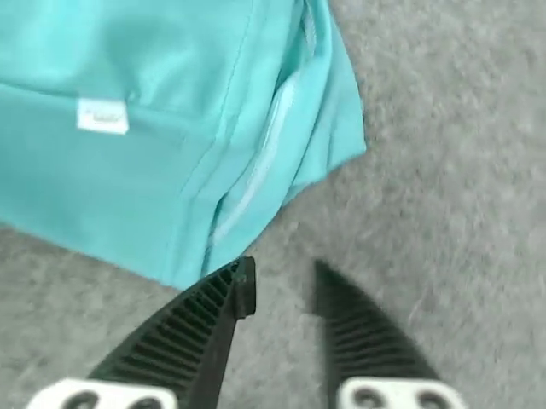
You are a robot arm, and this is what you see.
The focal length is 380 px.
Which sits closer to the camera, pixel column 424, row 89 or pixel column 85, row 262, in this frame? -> Looking at pixel column 424, row 89 and pixel column 85, row 262, the camera sits closer to pixel column 85, row 262.
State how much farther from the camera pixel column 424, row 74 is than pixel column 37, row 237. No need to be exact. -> The difference in camera distance, pixel column 424, row 74 minus pixel column 37, row 237, is 5 cm.
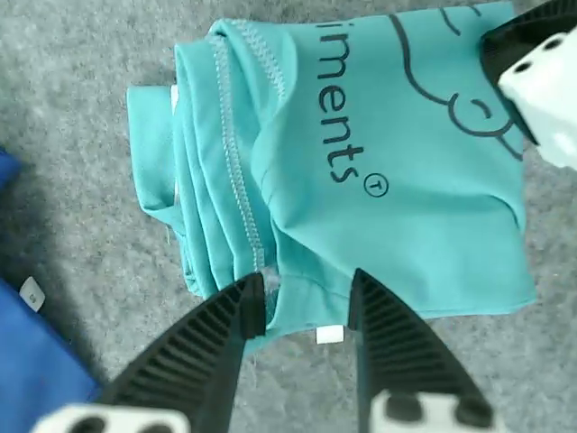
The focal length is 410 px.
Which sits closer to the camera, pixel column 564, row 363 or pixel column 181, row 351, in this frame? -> Looking at pixel column 564, row 363 and pixel column 181, row 351, the camera sits closer to pixel column 181, row 351.
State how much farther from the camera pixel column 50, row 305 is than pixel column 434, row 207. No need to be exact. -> The difference in camera distance, pixel column 50, row 305 minus pixel column 434, row 207, is 4 cm.
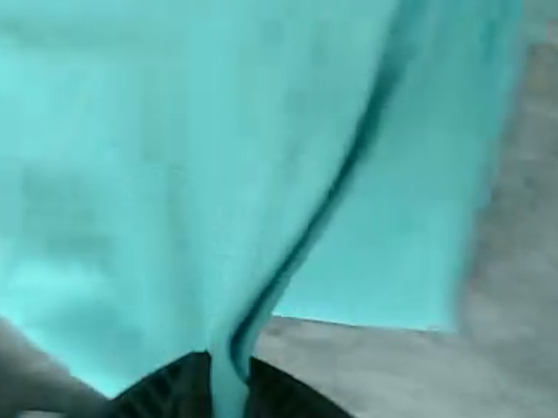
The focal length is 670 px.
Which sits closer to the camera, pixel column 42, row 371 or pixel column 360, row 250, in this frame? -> Looking at pixel column 42, row 371 and pixel column 360, row 250, the camera sits closer to pixel column 360, row 250.
